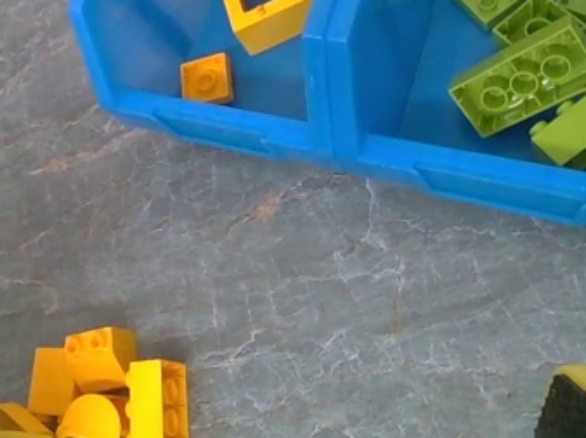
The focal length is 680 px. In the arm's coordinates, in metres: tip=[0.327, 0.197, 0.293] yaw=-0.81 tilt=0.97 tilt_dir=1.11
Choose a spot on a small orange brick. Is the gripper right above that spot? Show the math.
Small orange brick: at (207, 78)
Going straight down, the gripper lands at: (461, 434)
Gap right in the picture ≈ -0.121 m
Gap up in the picture ≈ 0.213 m
Picture right, in the arm's axes = (cos(yaw), sin(yaw)) = (cos(-0.81), sin(-0.81)) = (0.689, -0.724)
Picture up, in the arm's axes = (-sin(yaw), cos(yaw)) = (0.724, 0.689)
Move = gap right · picture right + gap up · picture up = -0.121 · (0.689, -0.724) + 0.213 · (0.724, 0.689) = (0.071, 0.234) m
Target = tip + move = (0.327, 0.197) + (0.071, 0.234) = (0.398, 0.431) m
Length of the move = √(0.071² + 0.234²) = 0.245 m
Lined up (within 0.02 m)? 0.245 ≥ 0.02, so no
